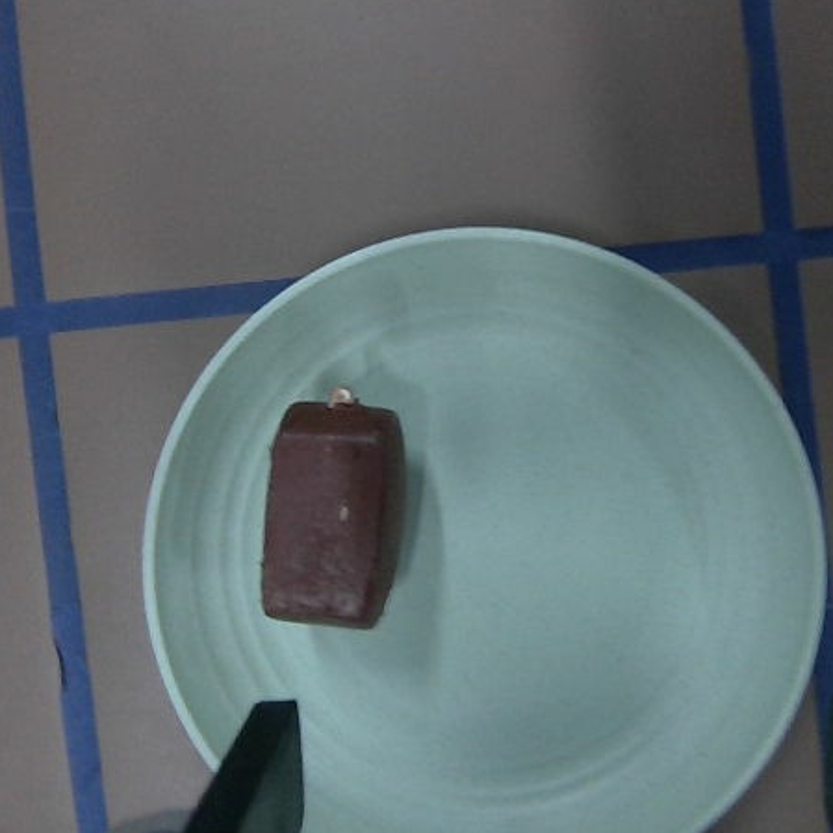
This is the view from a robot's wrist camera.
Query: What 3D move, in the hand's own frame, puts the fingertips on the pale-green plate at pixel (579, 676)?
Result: Right 0.6 in, down 1.5 in, forward 4.3 in.
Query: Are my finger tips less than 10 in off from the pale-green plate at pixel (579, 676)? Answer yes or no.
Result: Yes.
